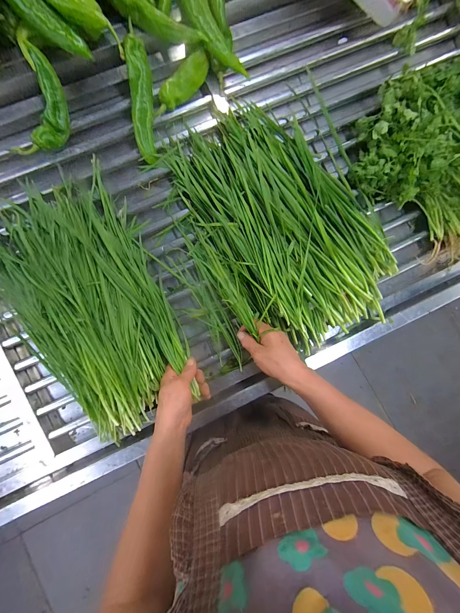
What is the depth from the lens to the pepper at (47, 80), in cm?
41.0
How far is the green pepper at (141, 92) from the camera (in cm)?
42.4
